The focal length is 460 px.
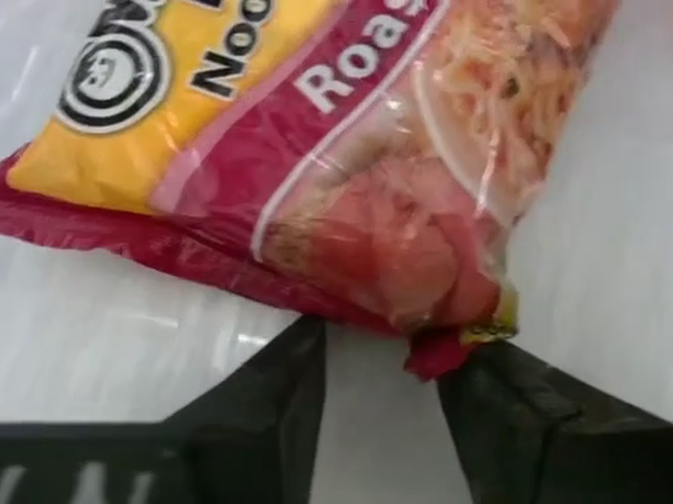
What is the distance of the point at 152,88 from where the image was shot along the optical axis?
2.96 inches

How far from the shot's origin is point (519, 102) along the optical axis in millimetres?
76

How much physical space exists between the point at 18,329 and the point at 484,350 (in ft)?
0.34

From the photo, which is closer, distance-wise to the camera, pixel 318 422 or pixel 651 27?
pixel 318 422

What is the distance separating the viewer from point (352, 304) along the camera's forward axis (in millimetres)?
79

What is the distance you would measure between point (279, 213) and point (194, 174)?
0.01 m

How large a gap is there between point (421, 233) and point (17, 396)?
99 mm

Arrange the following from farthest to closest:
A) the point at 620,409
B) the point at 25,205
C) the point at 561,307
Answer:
the point at 561,307 → the point at 25,205 → the point at 620,409

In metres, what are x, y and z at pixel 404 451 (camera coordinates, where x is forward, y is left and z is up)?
(0.100, -0.015, -0.044)

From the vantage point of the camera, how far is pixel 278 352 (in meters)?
0.08

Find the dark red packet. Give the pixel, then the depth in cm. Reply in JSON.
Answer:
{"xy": [349, 156], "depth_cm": 7.1}

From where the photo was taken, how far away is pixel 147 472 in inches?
1.37

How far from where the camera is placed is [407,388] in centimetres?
10.3

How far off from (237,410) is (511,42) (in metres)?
0.07

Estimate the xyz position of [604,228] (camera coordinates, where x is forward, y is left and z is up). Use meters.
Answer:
(0.109, -0.065, 0.006)

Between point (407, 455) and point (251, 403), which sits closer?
point (251, 403)

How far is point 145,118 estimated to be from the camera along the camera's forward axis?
74mm

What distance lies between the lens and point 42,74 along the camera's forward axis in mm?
119
